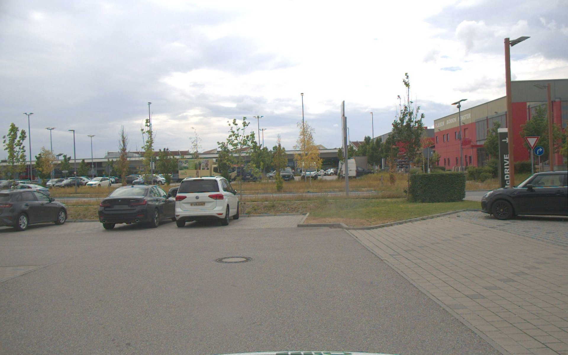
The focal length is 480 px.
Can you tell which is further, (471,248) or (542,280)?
(471,248)

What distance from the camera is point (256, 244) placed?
11.1 metres

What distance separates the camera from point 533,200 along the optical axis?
47.9 ft

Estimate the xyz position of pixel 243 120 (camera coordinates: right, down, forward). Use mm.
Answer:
(-2268, -2598, 23986)

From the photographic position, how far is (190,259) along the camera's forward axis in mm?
9056

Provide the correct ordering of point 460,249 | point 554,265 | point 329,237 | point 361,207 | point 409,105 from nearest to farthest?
point 554,265
point 460,249
point 329,237
point 361,207
point 409,105

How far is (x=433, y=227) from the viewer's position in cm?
1335

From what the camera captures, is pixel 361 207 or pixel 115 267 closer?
pixel 115 267

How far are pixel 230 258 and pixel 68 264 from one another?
2979 mm

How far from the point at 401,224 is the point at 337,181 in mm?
45193

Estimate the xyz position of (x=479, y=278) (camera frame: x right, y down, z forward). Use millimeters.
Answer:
(2783, 1449, 6973)

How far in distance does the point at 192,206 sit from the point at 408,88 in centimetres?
1334

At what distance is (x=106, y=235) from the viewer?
14393mm

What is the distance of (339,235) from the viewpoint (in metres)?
12.3

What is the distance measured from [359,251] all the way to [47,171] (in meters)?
58.3

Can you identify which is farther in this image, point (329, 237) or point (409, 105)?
point (409, 105)

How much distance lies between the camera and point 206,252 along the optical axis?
9978mm

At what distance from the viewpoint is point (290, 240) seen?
37.7 ft

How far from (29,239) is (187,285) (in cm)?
977

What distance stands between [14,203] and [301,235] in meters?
11.1

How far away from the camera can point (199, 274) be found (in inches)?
295

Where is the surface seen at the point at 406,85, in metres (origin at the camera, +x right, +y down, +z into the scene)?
(5.82, -4.21, 23.63)

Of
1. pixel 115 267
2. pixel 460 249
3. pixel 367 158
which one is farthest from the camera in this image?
pixel 367 158
